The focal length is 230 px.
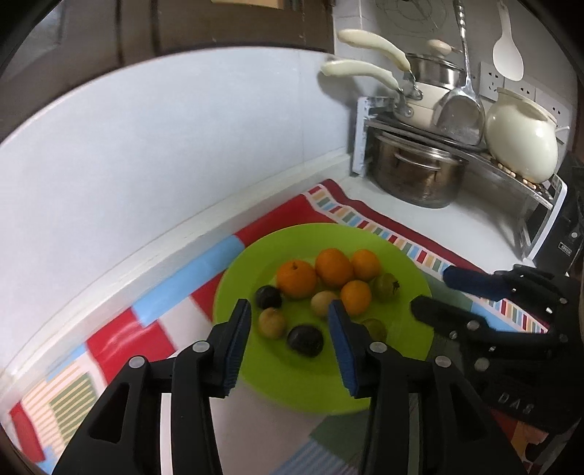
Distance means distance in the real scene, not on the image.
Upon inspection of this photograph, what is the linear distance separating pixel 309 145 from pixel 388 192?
17.2cm

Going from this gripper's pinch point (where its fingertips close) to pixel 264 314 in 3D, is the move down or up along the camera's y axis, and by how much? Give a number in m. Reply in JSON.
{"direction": "down", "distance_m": 0.024}

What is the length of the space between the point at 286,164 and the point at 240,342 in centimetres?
28.6

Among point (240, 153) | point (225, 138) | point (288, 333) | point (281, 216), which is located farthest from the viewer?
point (281, 216)

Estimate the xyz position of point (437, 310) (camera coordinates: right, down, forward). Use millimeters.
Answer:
(89, 37, 110)

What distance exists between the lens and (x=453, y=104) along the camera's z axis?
0.222m

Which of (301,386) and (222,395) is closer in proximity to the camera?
(222,395)

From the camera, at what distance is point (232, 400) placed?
15.7 cm

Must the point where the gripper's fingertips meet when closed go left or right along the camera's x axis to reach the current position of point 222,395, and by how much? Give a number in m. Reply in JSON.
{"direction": "left", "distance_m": 0.024}

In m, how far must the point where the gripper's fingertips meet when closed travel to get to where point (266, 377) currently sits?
0.077

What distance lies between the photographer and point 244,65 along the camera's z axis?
18.9cm

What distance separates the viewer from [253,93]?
220 millimetres

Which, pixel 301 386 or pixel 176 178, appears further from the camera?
pixel 176 178

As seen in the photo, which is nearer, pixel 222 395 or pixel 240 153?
pixel 222 395

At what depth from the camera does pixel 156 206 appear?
0.207m

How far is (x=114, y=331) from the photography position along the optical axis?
0.184 m

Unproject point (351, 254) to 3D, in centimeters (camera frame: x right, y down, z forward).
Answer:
(7.4, 0.8, 26.1)

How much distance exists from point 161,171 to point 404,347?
0.950ft

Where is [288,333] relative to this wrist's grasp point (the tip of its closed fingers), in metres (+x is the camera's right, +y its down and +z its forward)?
(0.000, 0.038, 0.049)

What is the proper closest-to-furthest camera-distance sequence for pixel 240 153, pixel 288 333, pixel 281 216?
pixel 288 333 → pixel 240 153 → pixel 281 216

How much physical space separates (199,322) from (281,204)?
0.198 m

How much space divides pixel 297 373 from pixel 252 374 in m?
0.037

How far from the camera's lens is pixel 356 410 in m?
0.130

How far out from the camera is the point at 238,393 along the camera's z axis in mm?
162

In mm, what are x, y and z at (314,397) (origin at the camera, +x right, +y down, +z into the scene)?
(19, 115, 144)

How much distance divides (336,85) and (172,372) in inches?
16.56

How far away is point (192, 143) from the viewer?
8.01 inches
